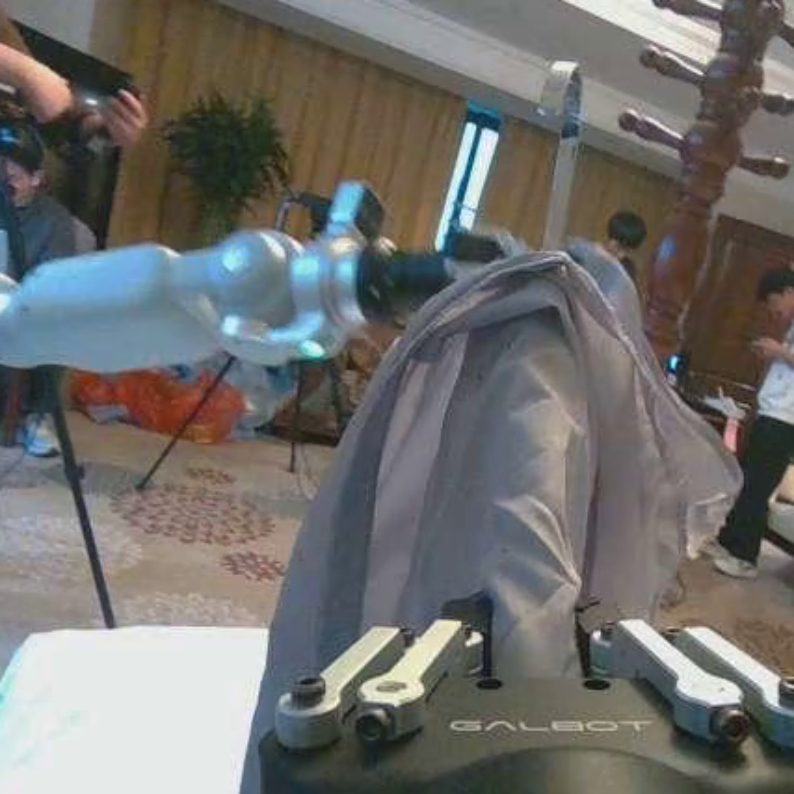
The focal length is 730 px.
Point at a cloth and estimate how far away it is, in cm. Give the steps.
Position in the image: (772, 443)
Endpoints: (729, 552), (784, 422)
Apparent size = sqrt((784 - 729)^2 + (552 - 422)^2) = 141 px
Physical size ≈ 76.5 cm
Depth = focal length * physical size / apparent size = 730 * 76.5 / 141 = 396.1 cm
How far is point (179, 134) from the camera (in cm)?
424.3
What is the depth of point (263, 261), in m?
0.565
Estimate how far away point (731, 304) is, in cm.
507.9
